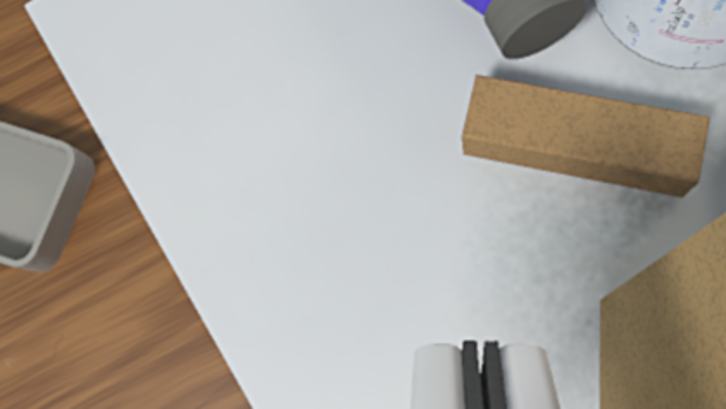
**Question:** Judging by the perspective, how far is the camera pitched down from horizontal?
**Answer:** approx. 74°

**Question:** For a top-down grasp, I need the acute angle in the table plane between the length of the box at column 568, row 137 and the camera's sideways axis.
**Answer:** approx. 14°

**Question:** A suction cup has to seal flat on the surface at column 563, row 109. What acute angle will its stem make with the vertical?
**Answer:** approx. 0°

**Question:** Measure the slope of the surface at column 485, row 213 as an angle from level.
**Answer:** approx. 0°

